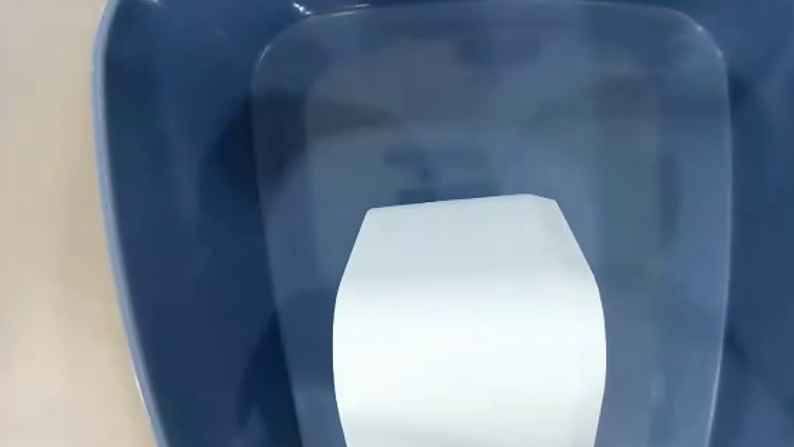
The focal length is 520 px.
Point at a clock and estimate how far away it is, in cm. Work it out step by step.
Pixel: (467, 366)
Edges: (340, 416), (603, 392)
Size in pixels = √((603 - 340)² + (416 - 392)²) = 264 px
Actual size ≈ 4.6 cm
Distance = focal length × actual size / size in pixels = 520 × 4.6 / 264 = 9.1 cm
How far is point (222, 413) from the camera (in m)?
0.139
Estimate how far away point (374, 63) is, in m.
0.168
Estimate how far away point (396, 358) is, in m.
0.083
